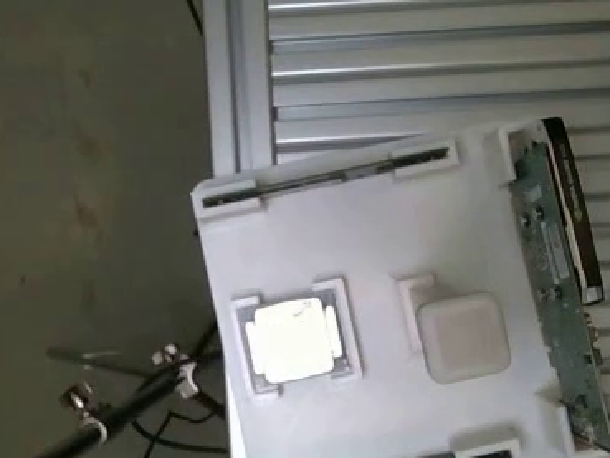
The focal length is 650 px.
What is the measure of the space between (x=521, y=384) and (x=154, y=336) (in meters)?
0.962

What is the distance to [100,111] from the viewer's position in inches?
50.03

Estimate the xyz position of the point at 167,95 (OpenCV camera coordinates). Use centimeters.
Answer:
(-25.5, -25.1, 126.0)

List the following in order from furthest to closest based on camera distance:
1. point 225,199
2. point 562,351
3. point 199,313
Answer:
point 199,313, point 225,199, point 562,351

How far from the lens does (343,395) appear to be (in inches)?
14.26

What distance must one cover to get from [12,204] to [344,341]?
1.085 metres

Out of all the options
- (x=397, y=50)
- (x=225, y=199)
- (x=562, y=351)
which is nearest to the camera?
(x=562, y=351)

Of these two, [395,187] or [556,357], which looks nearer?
[556,357]

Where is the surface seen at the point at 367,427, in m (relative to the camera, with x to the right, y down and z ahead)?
(0.036, 0.112, 0.360)

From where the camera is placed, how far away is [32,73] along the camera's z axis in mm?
1291

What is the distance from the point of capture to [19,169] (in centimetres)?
127.7

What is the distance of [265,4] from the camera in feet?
1.274

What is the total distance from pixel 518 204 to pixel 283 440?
0.184 metres

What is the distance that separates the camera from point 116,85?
1.272 m

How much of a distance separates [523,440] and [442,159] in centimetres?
16.5

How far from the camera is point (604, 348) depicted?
1.187ft

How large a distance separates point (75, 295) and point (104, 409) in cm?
71.0

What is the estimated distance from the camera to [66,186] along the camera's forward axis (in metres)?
1.265

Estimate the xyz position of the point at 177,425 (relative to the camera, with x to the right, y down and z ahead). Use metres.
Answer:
(-0.231, 0.361, 1.199)

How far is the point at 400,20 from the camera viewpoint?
0.383 m

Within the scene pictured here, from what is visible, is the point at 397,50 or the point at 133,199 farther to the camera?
the point at 133,199

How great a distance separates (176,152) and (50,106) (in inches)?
10.17

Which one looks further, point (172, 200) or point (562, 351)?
point (172, 200)
